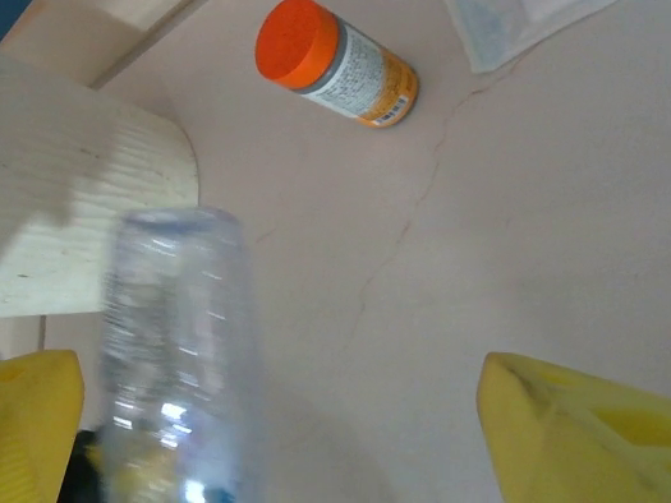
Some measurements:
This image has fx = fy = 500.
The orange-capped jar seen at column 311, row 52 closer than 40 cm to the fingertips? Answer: Yes.
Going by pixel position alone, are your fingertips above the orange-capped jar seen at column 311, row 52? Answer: No.
